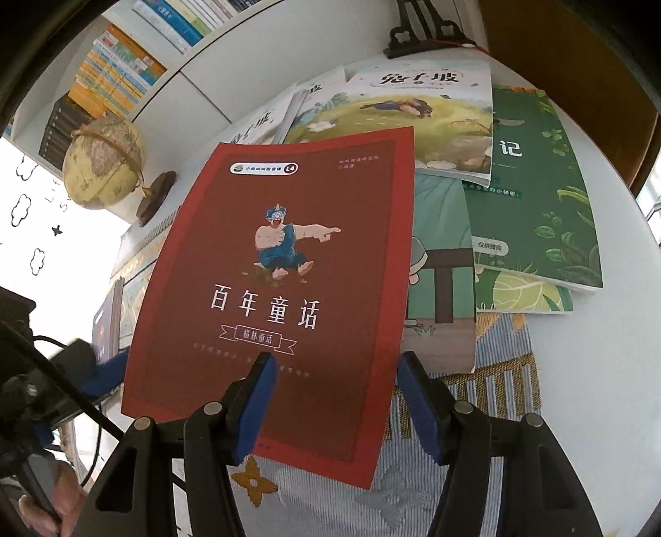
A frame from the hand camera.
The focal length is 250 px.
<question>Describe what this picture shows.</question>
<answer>A black two-jawed gripper reaches toward a red Chinese children's book lying with several other books on a patterned cloth on a white table, with a small globe and a bookshelf behind.</answer>
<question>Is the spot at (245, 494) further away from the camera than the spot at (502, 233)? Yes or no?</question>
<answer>Yes.</answer>
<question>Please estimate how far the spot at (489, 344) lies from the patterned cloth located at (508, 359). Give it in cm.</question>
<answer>1.4</answer>
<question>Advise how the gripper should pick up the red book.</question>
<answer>Grip it firmly by one edge with the jaws on either side of the cover and pages, keeping it closed as you lift.</answer>
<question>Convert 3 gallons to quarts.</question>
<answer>12 quarts</answer>
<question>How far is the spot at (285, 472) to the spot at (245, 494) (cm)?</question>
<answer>4.8</answer>
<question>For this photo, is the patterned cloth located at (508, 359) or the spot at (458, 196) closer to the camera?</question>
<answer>patterned cloth located at (508, 359)</answer>
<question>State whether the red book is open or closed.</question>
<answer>Closed</answer>
